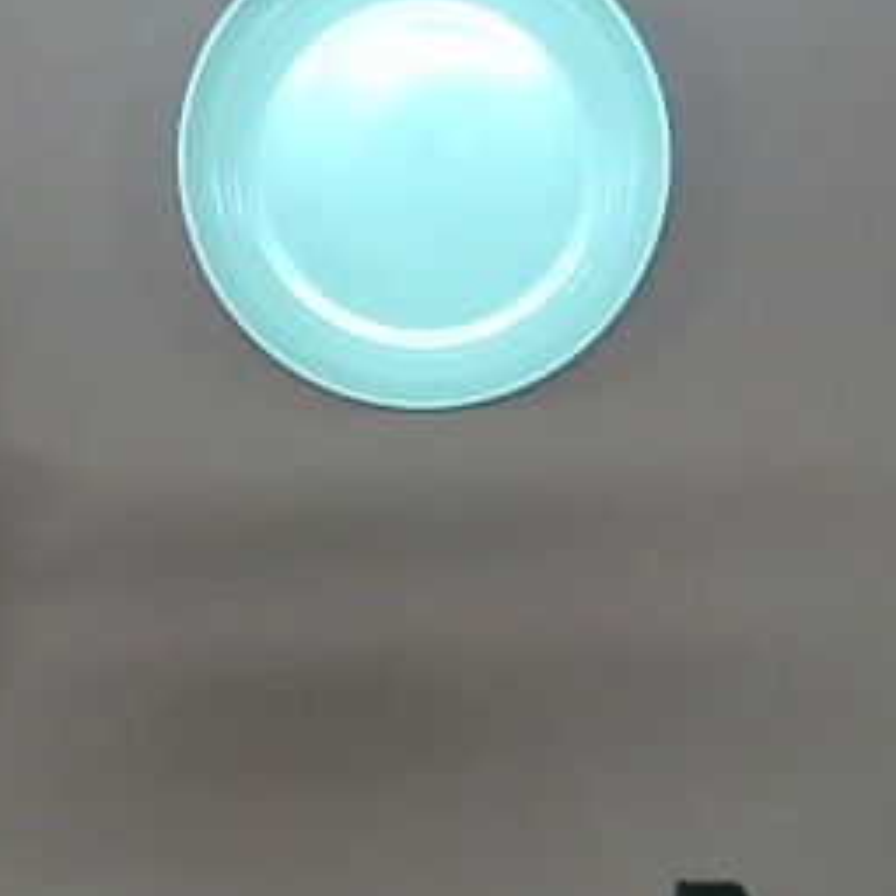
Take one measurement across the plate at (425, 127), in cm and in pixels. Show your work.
True size ≈ 19.7 cm
Opposite edges: (180, 159), (670, 159)
Size in pixels = 670 − 180 = 490 px
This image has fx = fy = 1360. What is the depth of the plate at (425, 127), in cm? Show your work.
Distance from the camera = focal length × true size ÷ size in pixels = 1360 × 19.7 ÷ 490 = 54.7 cm
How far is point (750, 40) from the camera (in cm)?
55.4
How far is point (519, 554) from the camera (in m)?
0.590
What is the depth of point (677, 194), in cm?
56.4
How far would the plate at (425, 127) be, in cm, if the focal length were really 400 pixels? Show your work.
Distance from the camera = focal length × true size ÷ size in pixels = 400 × 19.7 ÷ 490 = 16.1 cm
